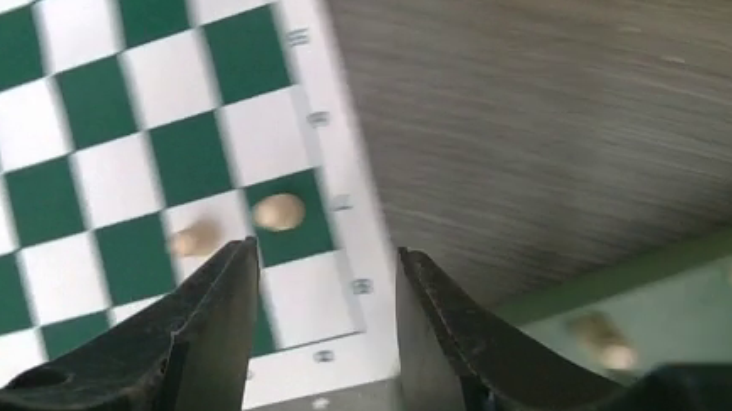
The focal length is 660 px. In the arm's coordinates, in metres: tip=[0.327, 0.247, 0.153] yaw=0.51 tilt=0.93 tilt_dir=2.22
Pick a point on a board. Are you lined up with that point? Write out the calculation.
Board: at (93, 68)
Spot straight below the gripper: (386, 241)
Gap right in the image ≈ -0.133 m
Gap up in the image ≈ 0.078 m
Image right, in the arm's axes = (cos(yaw), sin(yaw)) = (cos(0.51), sin(0.51)) = (0.873, 0.488)
Image up, in the arm's axes = (-sin(yaw), cos(yaw)) = (-0.488, 0.873)
Move = gap right × image right + gap up × image up = -0.133 × (0.873, 0.488) + 0.078 × (-0.488, 0.873) = (-0.154, 0.003) m
New position = tip + move = (0.327, 0.247) + (-0.154, 0.003) = (0.173, 0.250) m
Distance to move = √((-0.154)² + 0.003²) = 0.154 m
Lined up (within 0.02 m)? 0.154 ≥ 0.02, so no
